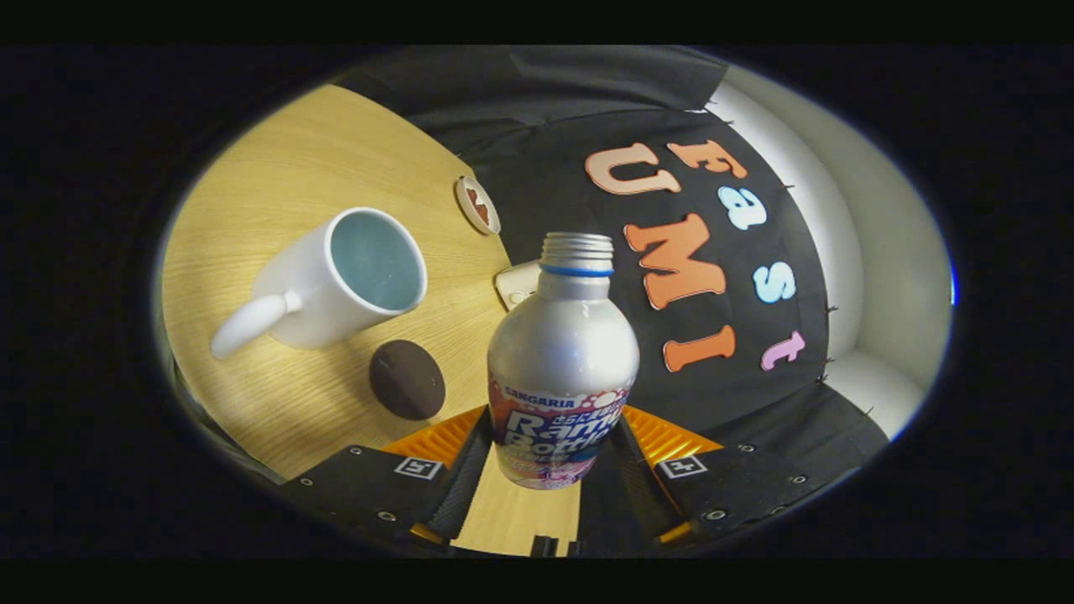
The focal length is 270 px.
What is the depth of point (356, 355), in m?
0.178
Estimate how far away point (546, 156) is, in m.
0.881
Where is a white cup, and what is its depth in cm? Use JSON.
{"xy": [335, 281], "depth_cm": 9.6}
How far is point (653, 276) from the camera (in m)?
0.816
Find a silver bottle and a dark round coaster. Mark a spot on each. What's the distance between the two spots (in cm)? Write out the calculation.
Silver bottle: at (562, 351), depth ≈ 9.7 cm
Dark round coaster: at (407, 379), depth ≈ 22.7 cm
Gap in the image plane ≈ 15.2 cm
Depth gap = 22.7 - 9.7 = 13.0 cm
Straight-line distance = √(gap in the image plane² + depth gap²) = √(15.2² + 13.0²) = 20.0 cm
